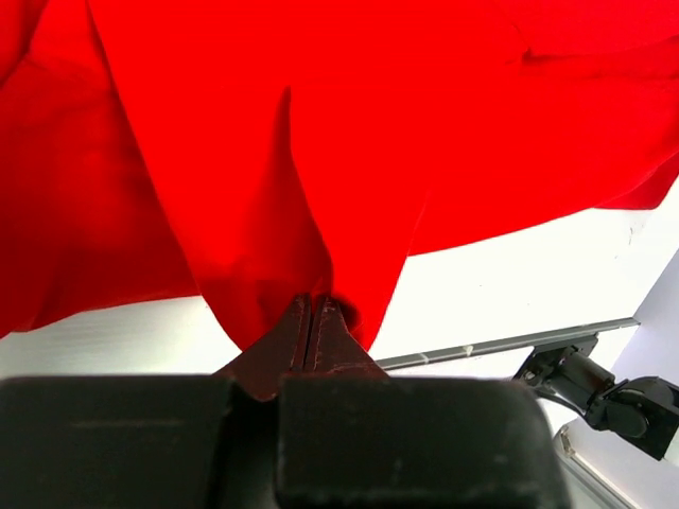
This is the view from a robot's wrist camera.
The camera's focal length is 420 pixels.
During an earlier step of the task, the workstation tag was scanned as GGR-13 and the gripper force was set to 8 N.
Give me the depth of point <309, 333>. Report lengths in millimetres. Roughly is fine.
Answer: 107mm.
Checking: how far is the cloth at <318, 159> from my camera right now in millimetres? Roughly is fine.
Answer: 193mm.
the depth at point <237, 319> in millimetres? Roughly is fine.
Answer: 180mm.
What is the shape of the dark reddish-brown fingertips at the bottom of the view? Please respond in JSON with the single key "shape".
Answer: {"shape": "tapered wedge"}
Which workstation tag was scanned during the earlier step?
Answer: GGR-13
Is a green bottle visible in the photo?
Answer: No
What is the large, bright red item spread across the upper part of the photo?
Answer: A piece of cloth
